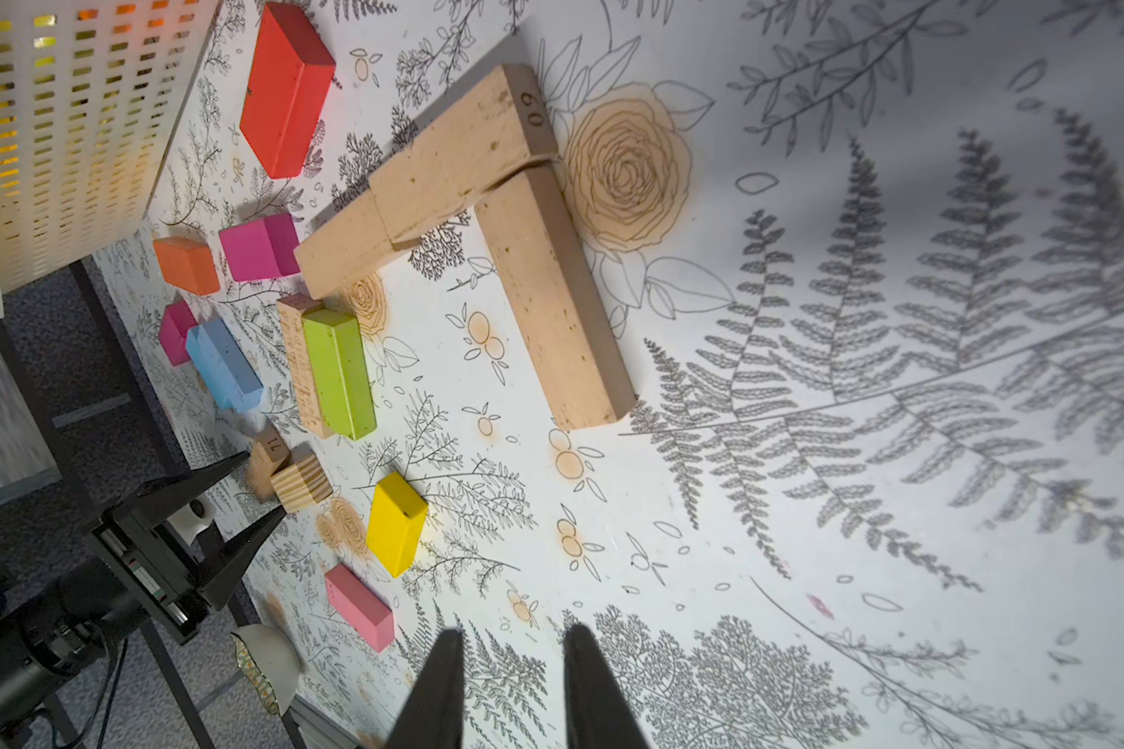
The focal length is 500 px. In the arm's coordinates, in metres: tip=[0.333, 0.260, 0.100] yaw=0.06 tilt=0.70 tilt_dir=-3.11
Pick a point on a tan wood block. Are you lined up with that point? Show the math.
Tan wood block: pixel (523, 215)
Where the gripper would land if lowered vertically: (694, 443)
Error right in the picture ≈ -0.056 m
Error up in the picture ≈ 0.060 m
Picture right, in the arm's axes = (cos(yaw), sin(yaw)) = (cos(0.06), sin(0.06)) = (0.998, 0.060)
Picture up, in the arm's axes = (-sin(yaw), cos(yaw)) = (-0.060, 0.998)
Move = error right × picture right + error up × picture up = -0.056 × (0.998, 0.060) + 0.060 × (-0.060, 0.998) = (-0.059, 0.057) m
Goal = tip + move = (0.333, 0.260) + (-0.059, 0.057) = (0.274, 0.317) m
Length of the move = √((-0.059)² + 0.057²) = 0.082 m
Lined up (within 0.02 m)? 0.082 ≥ 0.02, so no
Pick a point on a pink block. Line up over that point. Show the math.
Pink block: pixel (353, 600)
Where the gripper would land if lowered vertically: (694, 443)
Error right in the picture ≈ -0.204 m
Error up in the picture ≈ -0.203 m
Picture right, in the arm's axes = (cos(yaw), sin(yaw)) = (cos(0.06), sin(0.06)) = (0.998, 0.060)
Picture up, in the arm's axes = (-sin(yaw), cos(yaw)) = (-0.060, 0.998)
Move = error right × picture right + error up × picture up = -0.204 × (0.998, 0.060) + (-0.203) × (-0.060, 0.998) = (-0.191, -0.215) m
Goal = tip + move = (0.333, 0.260) + (-0.191, -0.215) = (0.142, 0.045) m
Length of the move = √((-0.191)² + (-0.215)²) = 0.288 m
Lined up before the move (within 0.02 m)? 0.288 ≥ 0.02, so no
